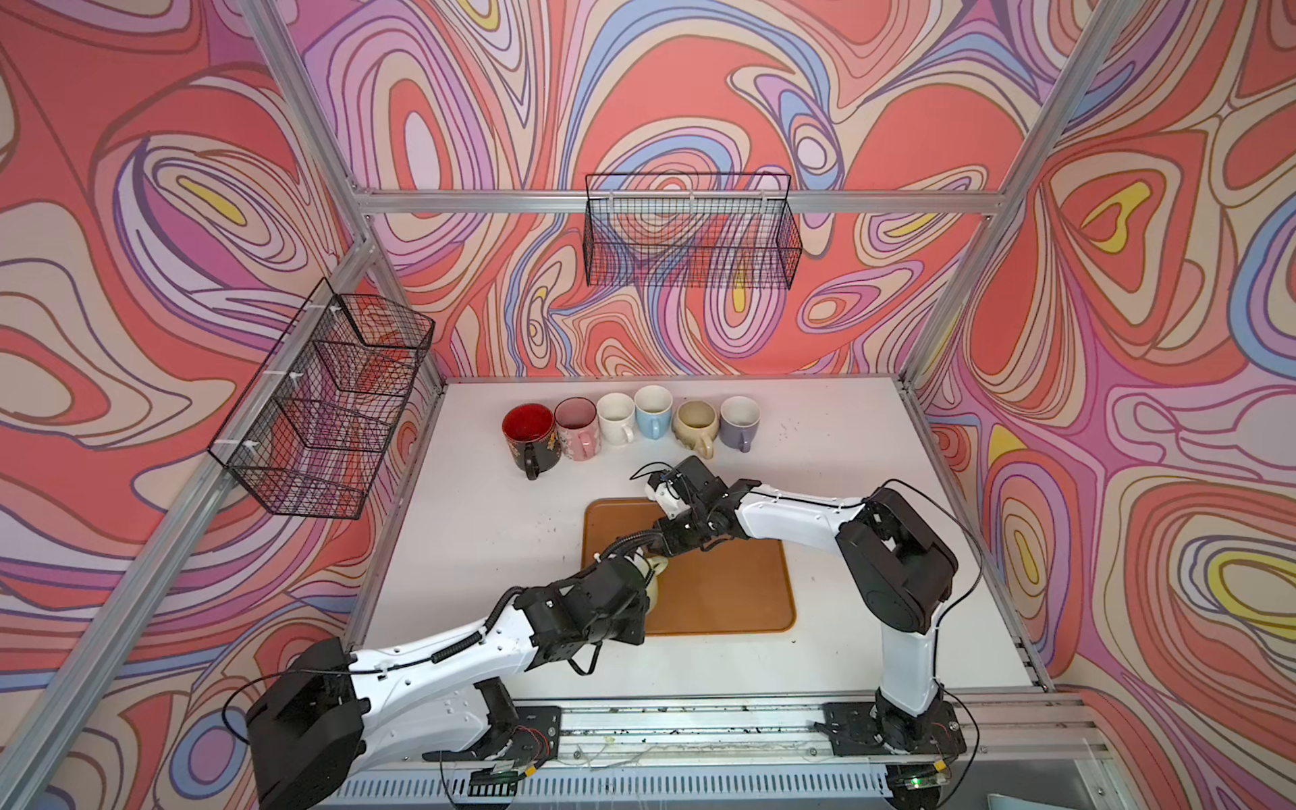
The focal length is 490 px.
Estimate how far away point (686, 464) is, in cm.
76.4
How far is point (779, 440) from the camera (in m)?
1.117
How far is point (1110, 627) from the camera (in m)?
0.728
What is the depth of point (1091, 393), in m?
0.748
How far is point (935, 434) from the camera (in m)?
1.178
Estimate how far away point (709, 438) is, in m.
1.029
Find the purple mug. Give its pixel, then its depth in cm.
(738, 420), 110.8 cm
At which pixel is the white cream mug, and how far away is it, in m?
(615, 410), 1.071 m
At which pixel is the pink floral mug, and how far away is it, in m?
(576, 425), 1.004 m
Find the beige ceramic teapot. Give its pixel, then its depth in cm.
(696, 418), 111.0 cm
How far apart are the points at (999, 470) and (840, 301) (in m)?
0.471
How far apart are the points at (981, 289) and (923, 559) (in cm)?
74.4
